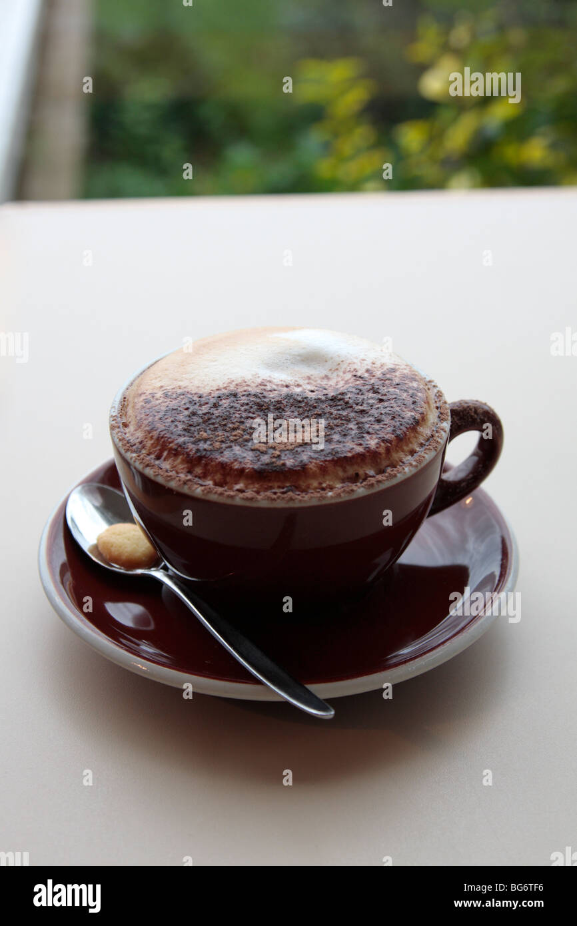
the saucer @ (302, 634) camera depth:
0.436 meters
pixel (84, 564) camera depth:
0.464 meters
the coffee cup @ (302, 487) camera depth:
0.405 meters
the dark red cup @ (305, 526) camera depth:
0.405 meters
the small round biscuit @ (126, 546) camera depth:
0.466 meters
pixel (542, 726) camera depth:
0.428 meters
